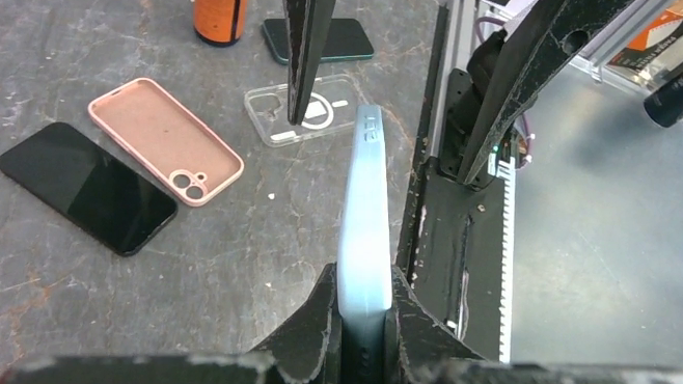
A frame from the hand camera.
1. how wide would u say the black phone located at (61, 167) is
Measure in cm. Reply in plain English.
The real width of the black phone located at (61, 167) is roughly 7.1 cm.
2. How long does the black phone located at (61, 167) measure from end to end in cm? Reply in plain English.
The length of the black phone located at (61, 167) is about 14.7 cm.
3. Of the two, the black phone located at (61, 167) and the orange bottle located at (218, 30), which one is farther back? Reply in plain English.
Of the black phone located at (61, 167) and the orange bottle located at (218, 30), the more distant from the viewpoint is the orange bottle.
